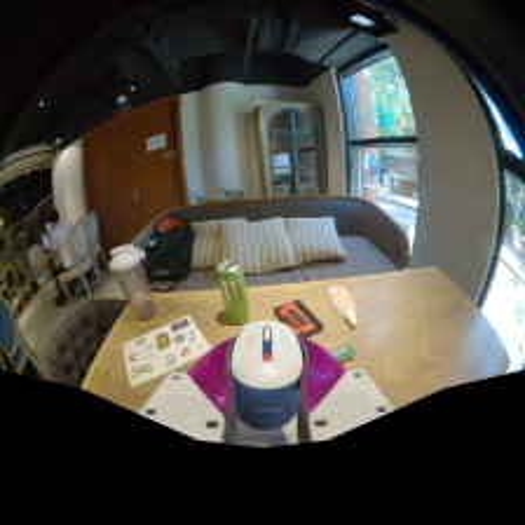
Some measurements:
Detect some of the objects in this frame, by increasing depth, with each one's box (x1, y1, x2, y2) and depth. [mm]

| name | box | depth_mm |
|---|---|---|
| small green object | [330, 345, 356, 363] | 351 |
| sticker sheet | [122, 316, 211, 387] | 411 |
| green can | [216, 260, 248, 326] | 425 |
| clear plastic bottle | [110, 244, 157, 321] | 432 |
| white glue bottle | [328, 286, 356, 328] | 496 |
| black backpack | [143, 225, 195, 281] | 1229 |
| striped pillow | [220, 218, 298, 274] | 1236 |
| striped pillow | [286, 216, 347, 265] | 1241 |
| gray sofa | [134, 197, 408, 291] | 1261 |
| striped pillow | [190, 218, 246, 270] | 1324 |
| glass door cabinet | [255, 103, 326, 197] | 2206 |
| white chair | [87, 211, 108, 267] | 2376 |

